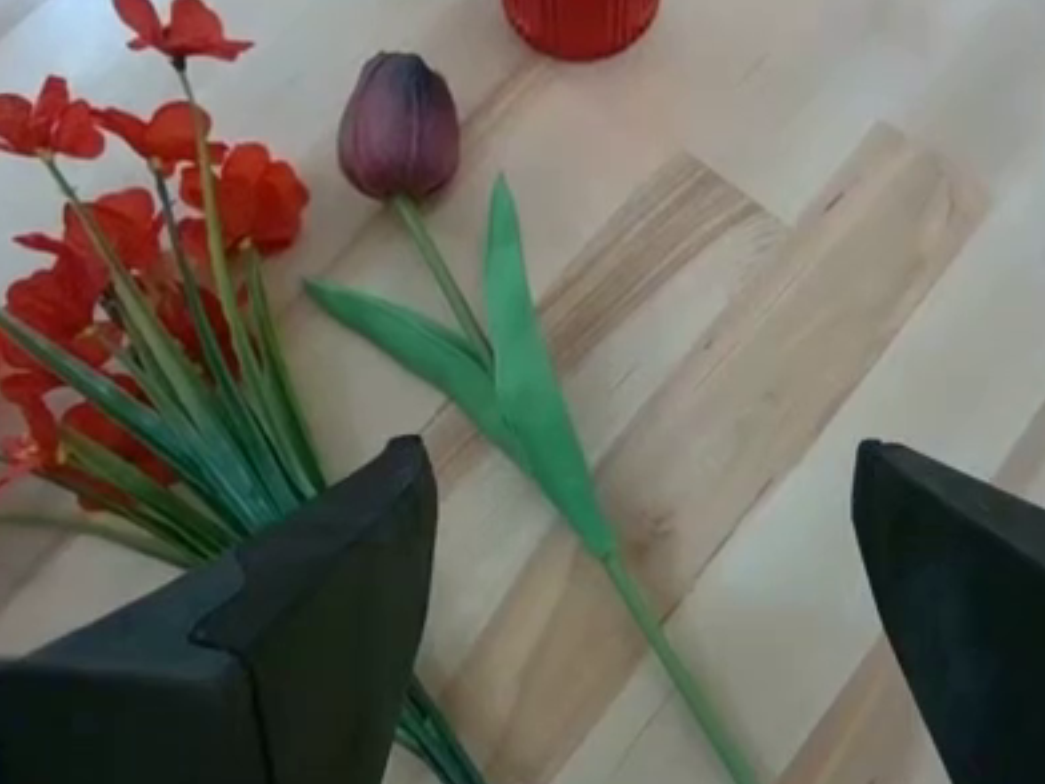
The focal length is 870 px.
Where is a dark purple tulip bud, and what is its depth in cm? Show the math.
Position in the image: (401, 121)
Opposite edges: (398, 54), (398, 196)
Apparent size = 196 - 54 = 142 px
Physical size ≈ 4.1 cm
Depth = focal length * physical size / apparent size = 870 * 4.1 / 142 = 25.1 cm
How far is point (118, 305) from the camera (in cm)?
22.4
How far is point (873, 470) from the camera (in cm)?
10.2
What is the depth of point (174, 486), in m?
0.233
